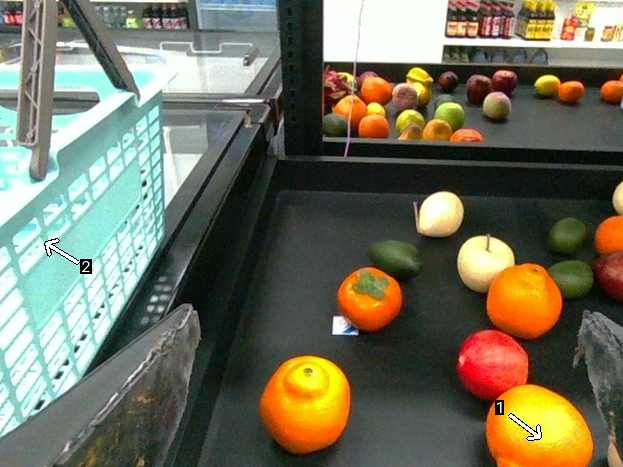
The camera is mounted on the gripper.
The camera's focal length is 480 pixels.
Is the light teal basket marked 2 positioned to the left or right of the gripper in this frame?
Left.

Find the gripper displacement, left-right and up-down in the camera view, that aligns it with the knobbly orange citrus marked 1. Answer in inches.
Right 6.8 inches, down 12.8 inches.

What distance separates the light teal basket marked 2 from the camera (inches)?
11.3 inches.

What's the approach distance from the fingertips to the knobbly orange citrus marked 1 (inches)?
8.2 inches.

